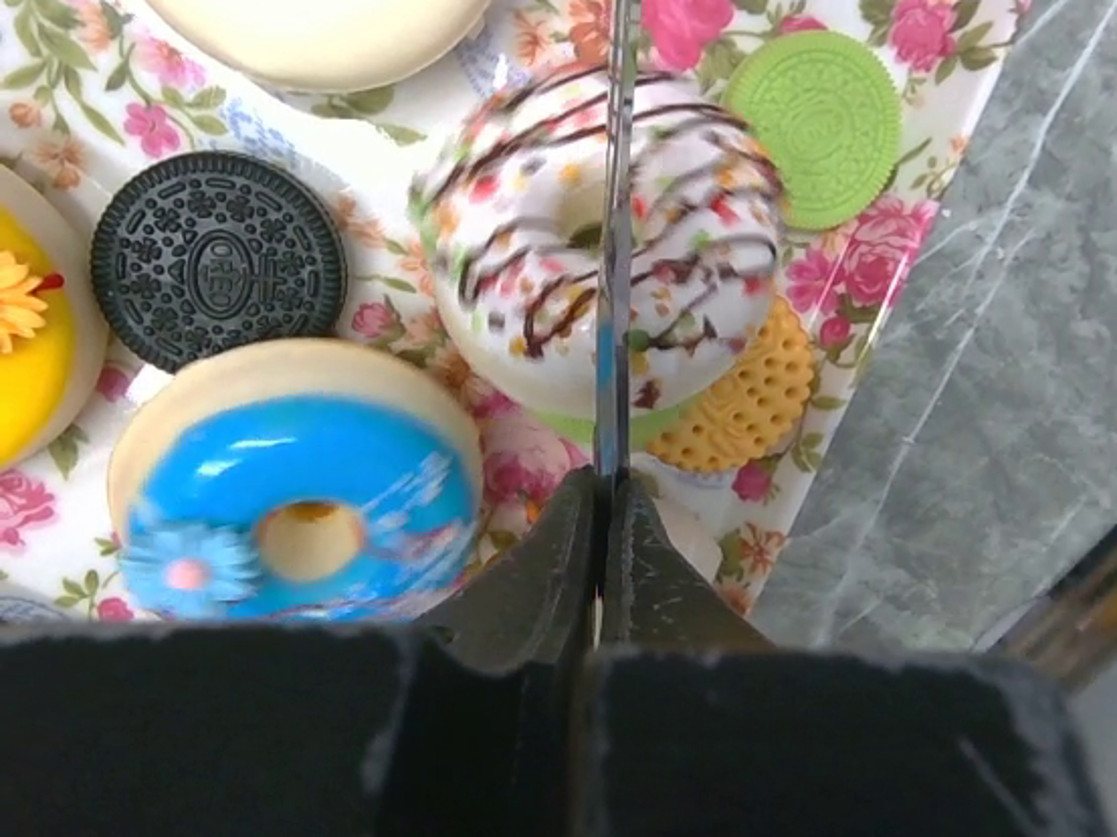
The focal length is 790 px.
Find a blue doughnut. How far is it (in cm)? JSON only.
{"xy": [293, 498], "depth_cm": 14.2}
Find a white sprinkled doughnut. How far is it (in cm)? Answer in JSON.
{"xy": [505, 253], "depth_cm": 14.0}
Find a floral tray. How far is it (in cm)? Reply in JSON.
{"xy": [920, 51], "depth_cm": 18.9}
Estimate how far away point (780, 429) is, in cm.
19.3
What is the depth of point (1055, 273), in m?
0.219
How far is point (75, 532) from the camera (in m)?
0.172
